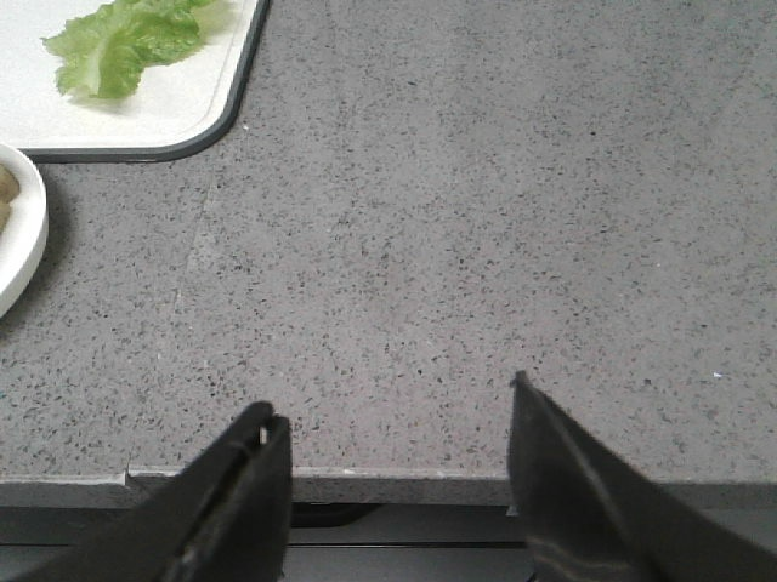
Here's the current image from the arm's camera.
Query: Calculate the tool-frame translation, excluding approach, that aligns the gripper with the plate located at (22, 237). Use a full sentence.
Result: The alignment correction needed for the plate located at (22, 237) in the gripper frame is 20.2 cm left and 2.4 cm down.
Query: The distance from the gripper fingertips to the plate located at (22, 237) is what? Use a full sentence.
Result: Distance from the claw tips to the plate located at (22, 237) is estimated at 29.7 cm.
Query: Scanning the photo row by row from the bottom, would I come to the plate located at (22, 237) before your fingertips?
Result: No.
